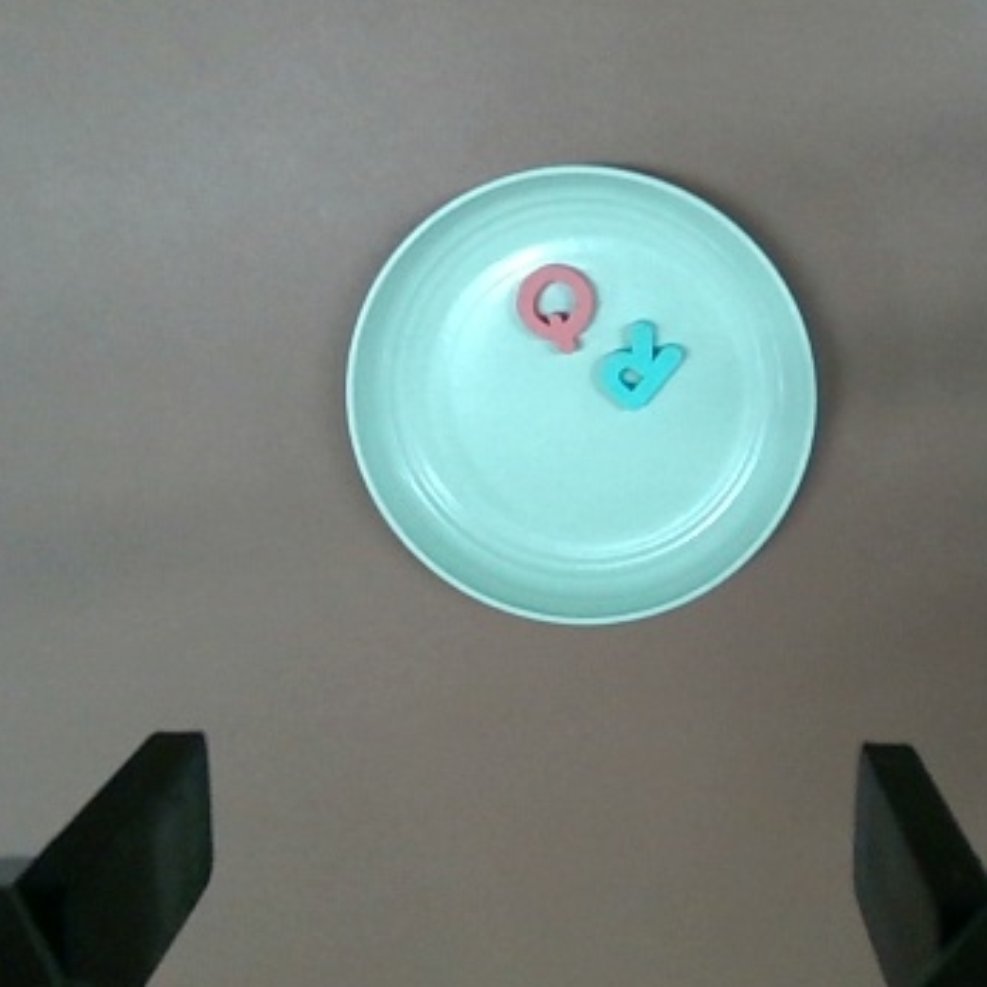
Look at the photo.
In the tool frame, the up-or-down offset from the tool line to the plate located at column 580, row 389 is 30 mm up.
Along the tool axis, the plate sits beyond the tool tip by 326 mm.
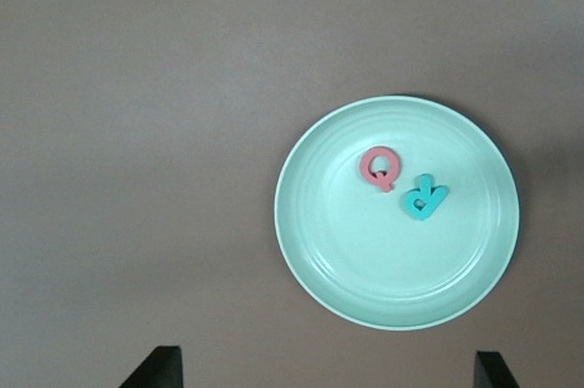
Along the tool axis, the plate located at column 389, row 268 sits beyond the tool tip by 270 mm.
